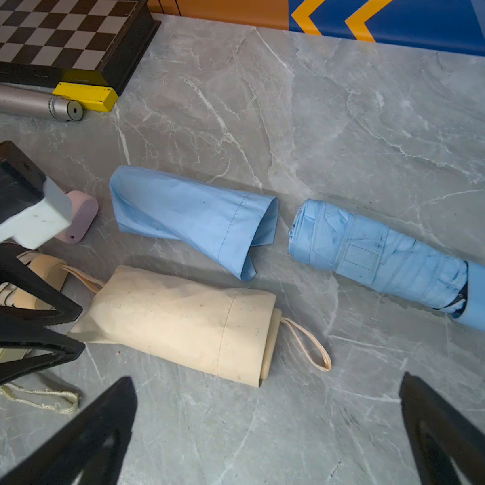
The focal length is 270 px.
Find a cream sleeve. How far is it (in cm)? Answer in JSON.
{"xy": [180, 319], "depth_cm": 23.2}
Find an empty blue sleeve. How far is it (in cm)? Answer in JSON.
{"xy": [190, 218], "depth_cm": 26.2}
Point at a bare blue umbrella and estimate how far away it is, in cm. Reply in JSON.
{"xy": [384, 256], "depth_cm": 23.0}
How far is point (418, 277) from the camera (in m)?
0.22
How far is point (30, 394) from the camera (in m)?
0.26
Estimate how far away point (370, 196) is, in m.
0.30
